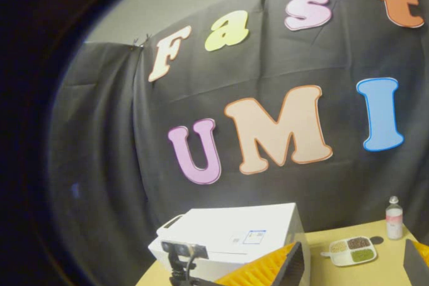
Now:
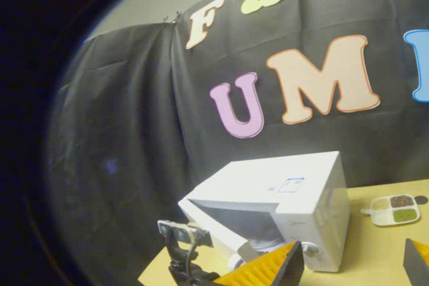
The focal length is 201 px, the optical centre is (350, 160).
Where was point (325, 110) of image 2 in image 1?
[280, 161]
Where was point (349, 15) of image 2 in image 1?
[306, 62]
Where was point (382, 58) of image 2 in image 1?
[335, 108]
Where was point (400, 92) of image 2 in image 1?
[352, 142]
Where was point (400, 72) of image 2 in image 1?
[353, 122]
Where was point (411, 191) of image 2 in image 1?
[366, 233]
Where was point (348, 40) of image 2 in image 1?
[303, 90]
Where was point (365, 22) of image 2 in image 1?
[321, 71]
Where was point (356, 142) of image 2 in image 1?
[310, 192]
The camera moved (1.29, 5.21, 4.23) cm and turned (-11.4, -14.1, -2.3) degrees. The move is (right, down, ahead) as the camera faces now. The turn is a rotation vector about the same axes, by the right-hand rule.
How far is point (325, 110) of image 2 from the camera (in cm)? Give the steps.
Match in image 1: (280, 161)
Lens distortion: too large to triangulate
Depth ≈ 69.5 cm
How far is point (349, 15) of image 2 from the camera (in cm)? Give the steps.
Match in image 1: (306, 62)
Lens distortion: too large to triangulate
Depth ≈ 51.9 cm
